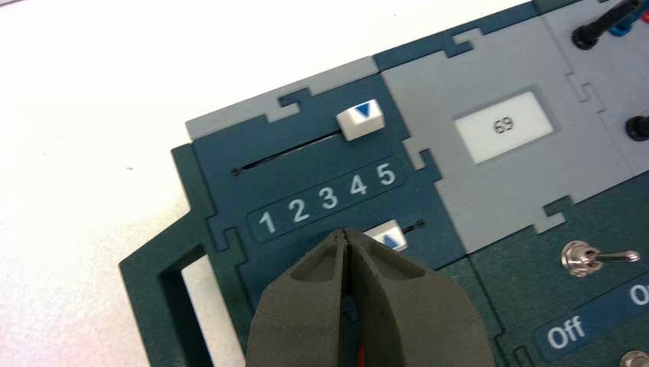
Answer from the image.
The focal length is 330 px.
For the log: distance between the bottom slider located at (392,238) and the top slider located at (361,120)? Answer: Roughly 5.4 cm in a straight line.
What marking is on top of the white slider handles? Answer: Each one has a blue triangle on it.
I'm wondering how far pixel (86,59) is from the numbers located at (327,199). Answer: Approximately 23.1 cm.
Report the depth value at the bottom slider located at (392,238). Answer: 14.5 cm.
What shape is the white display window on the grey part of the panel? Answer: Rectangular
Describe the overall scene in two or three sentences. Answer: A dark teal and grey control panel made of interlocking pieces rests on a pale surface, with sliders, a small display and a metal toggle switch on it. Dark gripper fingers reach in from the bottom of the view, partly covering the panel.
